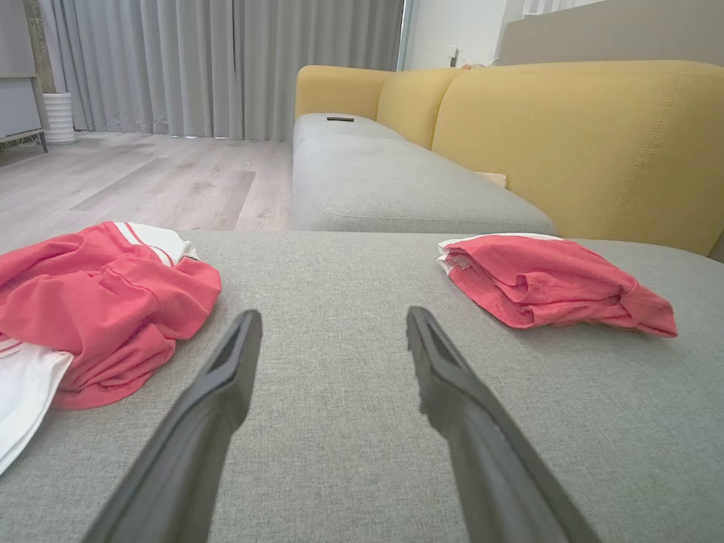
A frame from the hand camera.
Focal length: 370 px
Query: How far does the point at (x=85, y=316) lie from the point of view of this shot? No need to be exact.
Result: 0.2 meters
Query: I'm wondering how far the point at (x=85, y=316) is from the point at (x=398, y=124). No need to be exact.
Result: 2.3 meters
Query: Using depth, how far is the point at (x=63, y=437) from the point at (x=530, y=220)? No need to be exact.
Result: 0.9 meters
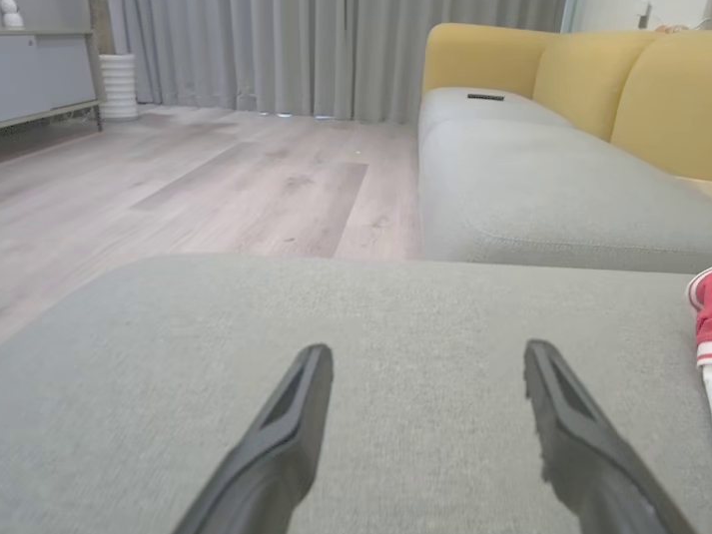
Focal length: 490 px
Query: How far does the point at (x=664, y=84) lie from the point of view of this shot? No need to be exact.
Result: 1.3 meters
Query: I'm wondering how far the point at (x=560, y=84) is from the point at (x=369, y=489). No need to be exact.
Result: 2.4 meters
Query: Using depth, how far is the point at (x=345, y=414) from the point at (x=233, y=477)? No need to be exact.
Result: 0.2 meters
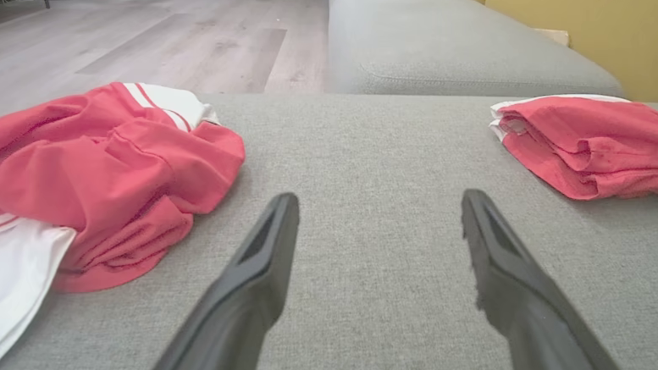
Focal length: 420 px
Query: How far does the point at (x=656, y=68) lie from the point of view of this shot? No need to be exact.
Result: 0.7 meters
Query: I'm wondering how far the point at (x=509, y=120) is from the point at (x=8, y=296). No need to be exact.
Result: 0.4 meters
Query: Using depth, how far is the point at (x=307, y=227) from the point at (x=656, y=68)? No need to be exact.
Result: 0.8 meters
